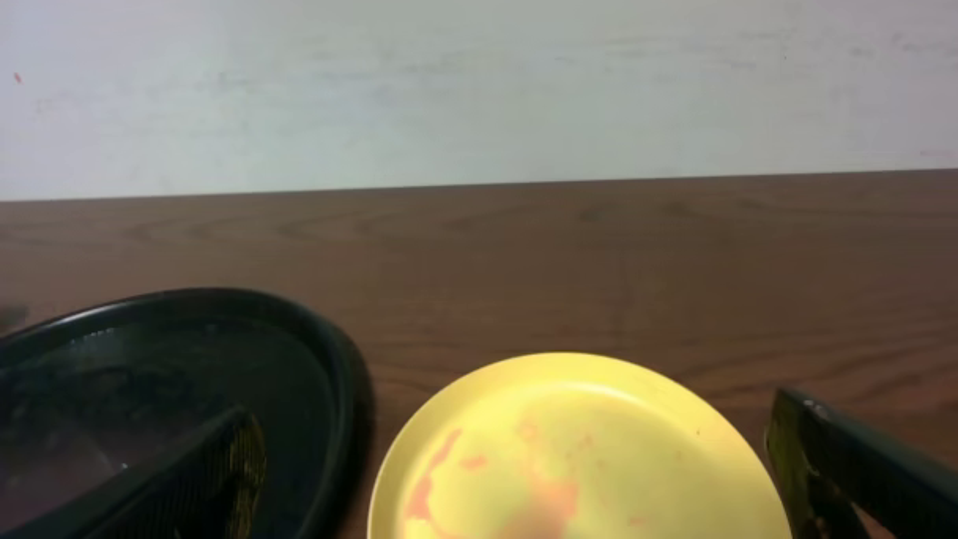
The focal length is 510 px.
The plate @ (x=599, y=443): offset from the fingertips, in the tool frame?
right 0.053 m; down 0.138 m; forward 0.138 m
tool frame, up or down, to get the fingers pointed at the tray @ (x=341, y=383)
down
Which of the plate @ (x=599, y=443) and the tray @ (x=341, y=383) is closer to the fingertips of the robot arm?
plate
